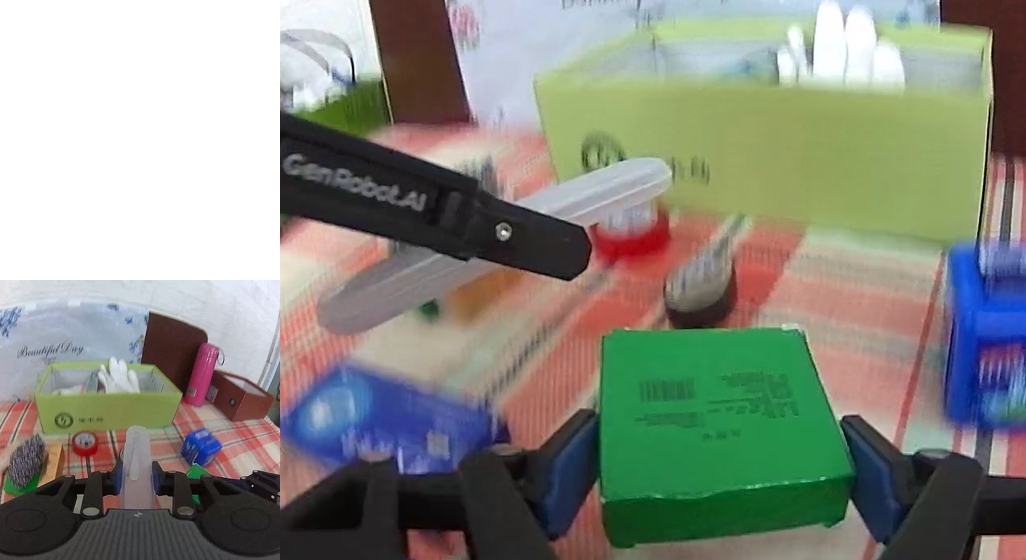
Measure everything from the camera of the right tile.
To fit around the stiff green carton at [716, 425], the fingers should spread 4.9 centimeters.
